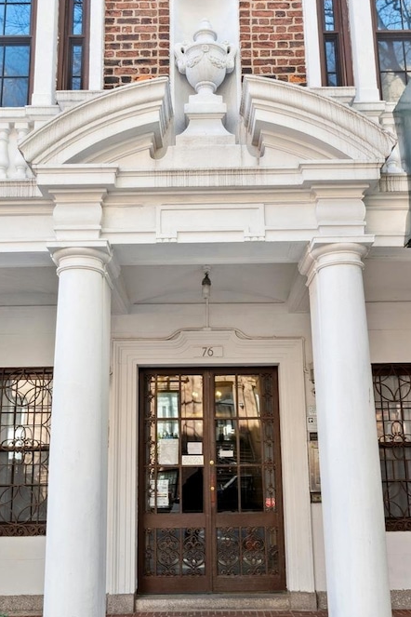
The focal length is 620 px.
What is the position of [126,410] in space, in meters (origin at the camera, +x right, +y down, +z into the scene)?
(-0.89, 1.17, 7.05)

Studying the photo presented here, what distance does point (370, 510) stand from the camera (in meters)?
4.59

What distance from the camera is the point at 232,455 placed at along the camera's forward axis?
7170 millimetres

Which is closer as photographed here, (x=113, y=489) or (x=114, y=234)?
(x=114, y=234)

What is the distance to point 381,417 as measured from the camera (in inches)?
280

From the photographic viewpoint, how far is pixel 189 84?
243 inches

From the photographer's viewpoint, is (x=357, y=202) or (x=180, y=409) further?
(x=180, y=409)

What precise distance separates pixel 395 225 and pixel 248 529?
3.82 meters

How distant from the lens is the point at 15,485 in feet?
22.9

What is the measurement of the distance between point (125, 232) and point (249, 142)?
133 centimetres

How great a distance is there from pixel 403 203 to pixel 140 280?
278 centimetres

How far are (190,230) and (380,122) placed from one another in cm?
213

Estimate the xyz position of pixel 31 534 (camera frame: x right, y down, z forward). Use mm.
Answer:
(-1924, 2496, 6808)

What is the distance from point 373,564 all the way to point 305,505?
2.34 m

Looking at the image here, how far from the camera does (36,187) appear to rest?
17.0 ft

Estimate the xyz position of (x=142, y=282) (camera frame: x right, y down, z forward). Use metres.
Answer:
(-0.67, -0.28, 6.67)

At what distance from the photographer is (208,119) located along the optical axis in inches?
215

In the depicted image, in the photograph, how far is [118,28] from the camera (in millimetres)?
6449

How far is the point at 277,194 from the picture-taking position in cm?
518

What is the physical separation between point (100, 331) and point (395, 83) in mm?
4110

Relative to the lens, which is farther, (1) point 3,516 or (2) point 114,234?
(1) point 3,516
